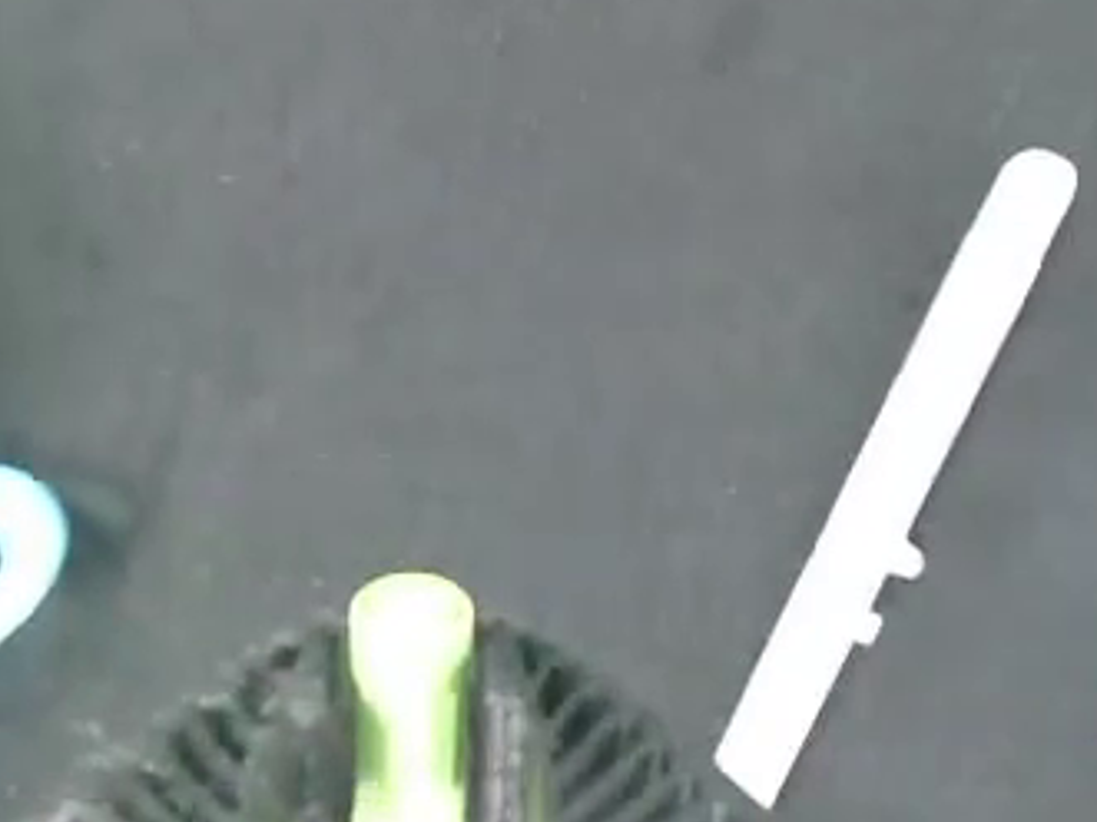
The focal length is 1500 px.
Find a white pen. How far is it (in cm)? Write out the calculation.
Position in the image: (903, 472)
Edges: (751, 797), (1059, 158)
Apparent size = sqrt((1059 - 751)^2 + (797 - 158)^2) = 709 px
True size ≈ 11.9 cm
Distance from the camera = focal length * true size / apparent size = 1500 * 11.9 / 709 = 25.2 cm
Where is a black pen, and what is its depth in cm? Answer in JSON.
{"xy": [409, 800], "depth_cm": 14.4}
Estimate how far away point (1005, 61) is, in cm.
24.2
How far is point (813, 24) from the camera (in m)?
0.24
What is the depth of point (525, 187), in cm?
24.5
